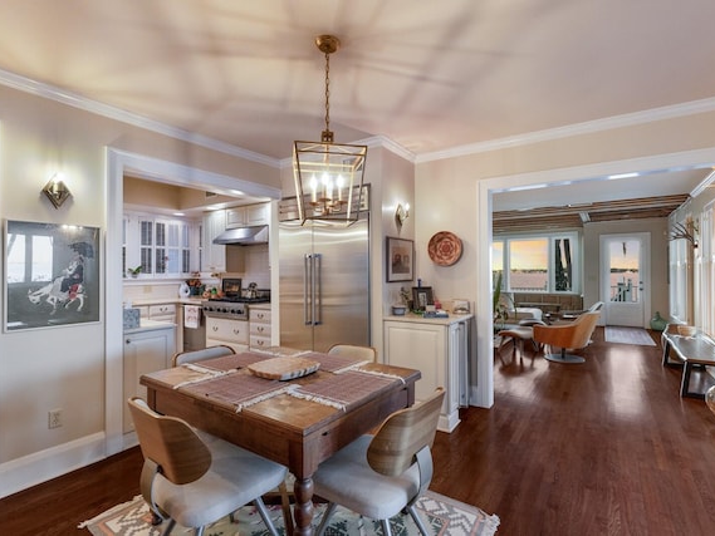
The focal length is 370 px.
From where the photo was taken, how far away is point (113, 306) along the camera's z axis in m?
2.90

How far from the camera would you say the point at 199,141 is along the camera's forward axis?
3.53m

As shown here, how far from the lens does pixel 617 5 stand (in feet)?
5.65

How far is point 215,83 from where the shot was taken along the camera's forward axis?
8.26 feet

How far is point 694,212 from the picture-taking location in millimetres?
5823

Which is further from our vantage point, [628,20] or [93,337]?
[93,337]

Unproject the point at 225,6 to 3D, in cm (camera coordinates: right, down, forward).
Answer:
(-62, -123, 178)

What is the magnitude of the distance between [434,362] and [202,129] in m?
2.91

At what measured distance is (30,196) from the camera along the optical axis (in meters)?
2.53

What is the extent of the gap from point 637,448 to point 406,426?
255 cm

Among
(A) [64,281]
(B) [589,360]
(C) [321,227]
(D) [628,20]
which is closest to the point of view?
(D) [628,20]

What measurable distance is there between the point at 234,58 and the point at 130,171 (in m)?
1.48

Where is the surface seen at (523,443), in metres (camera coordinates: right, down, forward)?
(1.33, 1.41, 2.96)

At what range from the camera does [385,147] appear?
356 cm

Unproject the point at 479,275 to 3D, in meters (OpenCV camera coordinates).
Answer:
(1.23, 0.08, 3.72)

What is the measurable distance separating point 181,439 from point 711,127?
3930 mm

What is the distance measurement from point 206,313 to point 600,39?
202 inches

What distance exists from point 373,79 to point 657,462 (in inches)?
131

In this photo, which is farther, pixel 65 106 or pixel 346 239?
pixel 346 239

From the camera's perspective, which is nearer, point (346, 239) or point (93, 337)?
point (93, 337)

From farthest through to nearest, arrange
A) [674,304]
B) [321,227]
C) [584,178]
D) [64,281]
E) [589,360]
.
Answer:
[674,304], [589,360], [321,227], [584,178], [64,281]

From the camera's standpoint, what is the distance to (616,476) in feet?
8.06

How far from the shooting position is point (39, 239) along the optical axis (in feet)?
8.38
